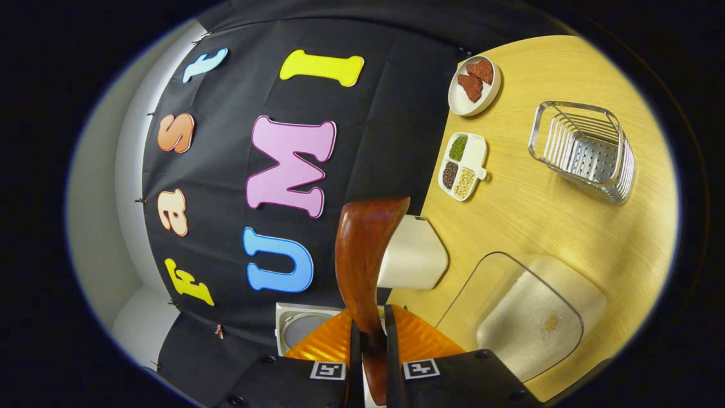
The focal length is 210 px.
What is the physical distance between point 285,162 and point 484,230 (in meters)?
0.625

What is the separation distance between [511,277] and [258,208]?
0.778 m

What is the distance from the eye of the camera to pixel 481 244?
339 millimetres

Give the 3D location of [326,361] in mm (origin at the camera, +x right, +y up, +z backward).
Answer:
(-17, -78, -64)

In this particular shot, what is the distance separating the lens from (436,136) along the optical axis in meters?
0.643

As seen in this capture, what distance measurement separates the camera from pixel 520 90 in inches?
9.39

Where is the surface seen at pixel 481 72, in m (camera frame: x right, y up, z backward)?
(0.268, 0.353, -0.321)

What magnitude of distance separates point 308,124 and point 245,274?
0.728 metres

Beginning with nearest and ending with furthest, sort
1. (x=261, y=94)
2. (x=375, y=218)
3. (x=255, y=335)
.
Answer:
1. (x=375, y=218)
2. (x=261, y=94)
3. (x=255, y=335)

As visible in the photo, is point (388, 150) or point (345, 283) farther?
point (388, 150)

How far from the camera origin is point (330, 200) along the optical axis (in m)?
0.700

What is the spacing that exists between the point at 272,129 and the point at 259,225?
15.84 inches

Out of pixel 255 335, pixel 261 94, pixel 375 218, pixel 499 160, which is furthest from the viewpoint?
pixel 255 335

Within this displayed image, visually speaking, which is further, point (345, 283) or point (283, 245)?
point (283, 245)

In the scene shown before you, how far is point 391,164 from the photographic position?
2.197ft

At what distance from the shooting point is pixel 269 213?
0.702 m

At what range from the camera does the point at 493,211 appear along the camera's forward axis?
322mm

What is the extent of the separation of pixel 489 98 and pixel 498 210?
10.30 inches

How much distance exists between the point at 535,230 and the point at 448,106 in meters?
0.593

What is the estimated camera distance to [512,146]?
0.926ft

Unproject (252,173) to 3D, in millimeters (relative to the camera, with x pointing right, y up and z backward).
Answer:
(-393, 127, -658)

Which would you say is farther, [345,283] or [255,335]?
[255,335]

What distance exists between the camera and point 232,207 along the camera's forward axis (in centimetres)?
68.7
